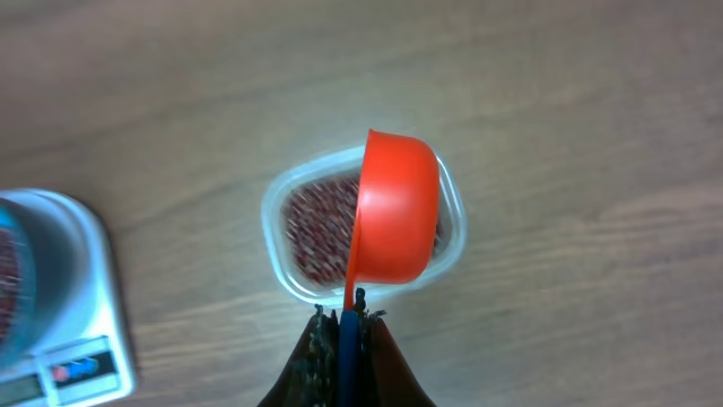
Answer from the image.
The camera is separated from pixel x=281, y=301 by 364 millimeters.
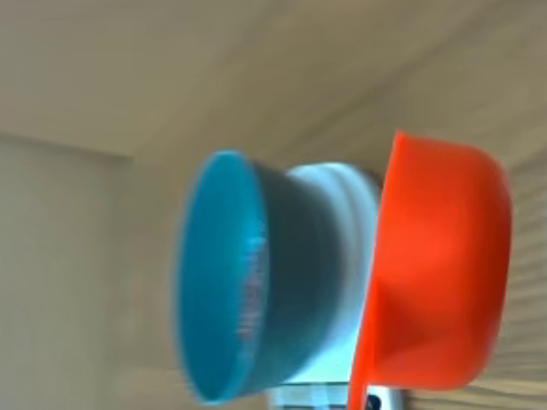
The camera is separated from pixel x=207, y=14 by 687 millimeters.
